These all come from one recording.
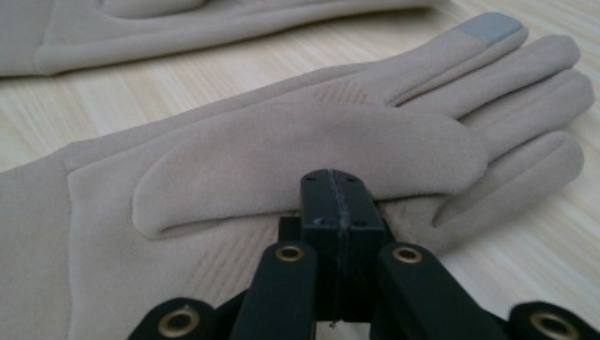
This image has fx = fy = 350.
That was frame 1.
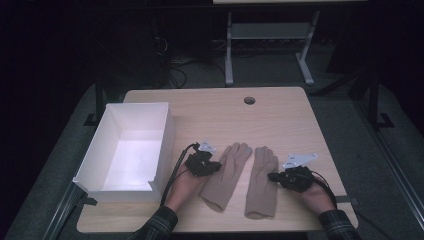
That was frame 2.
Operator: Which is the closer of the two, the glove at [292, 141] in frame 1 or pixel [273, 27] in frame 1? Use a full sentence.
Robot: Out of the glove at [292, 141] in frame 1 and pixel [273, 27] in frame 1, closest to the camera is the glove at [292, 141] in frame 1.
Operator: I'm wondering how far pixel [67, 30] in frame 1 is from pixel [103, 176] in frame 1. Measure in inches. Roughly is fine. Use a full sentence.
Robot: In the real scene, pixel [103, 176] in frame 1 and pixel [67, 30] in frame 1 are separated by 4 inches, point to point.
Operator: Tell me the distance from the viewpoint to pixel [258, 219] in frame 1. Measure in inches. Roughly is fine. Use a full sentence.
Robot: The depth of pixel [258, 219] in frame 1 is 4 inches.
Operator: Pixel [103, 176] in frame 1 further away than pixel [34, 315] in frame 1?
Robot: Yes
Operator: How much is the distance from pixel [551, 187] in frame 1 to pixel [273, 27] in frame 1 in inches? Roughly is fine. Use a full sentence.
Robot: In the real scene, pixel [551, 187] in frame 1 and pixel [273, 27] in frame 1 are separated by 5 inches, point to point.
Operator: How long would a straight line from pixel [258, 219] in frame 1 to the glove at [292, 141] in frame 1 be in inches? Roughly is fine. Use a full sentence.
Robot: Measured point to point, pixel [258, 219] in frame 1 and the glove at [292, 141] in frame 1 are 1 inch apart.
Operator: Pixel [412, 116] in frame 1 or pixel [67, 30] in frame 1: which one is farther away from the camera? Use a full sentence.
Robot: Between pixel [412, 116] in frame 1 and pixel [67, 30] in frame 1, the one lying at greater depth is pixel [67, 30] in frame 1.
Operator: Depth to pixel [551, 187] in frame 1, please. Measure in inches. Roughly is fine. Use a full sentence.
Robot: The distance from the camera to pixel [551, 187] in frame 1 is 4 inches.
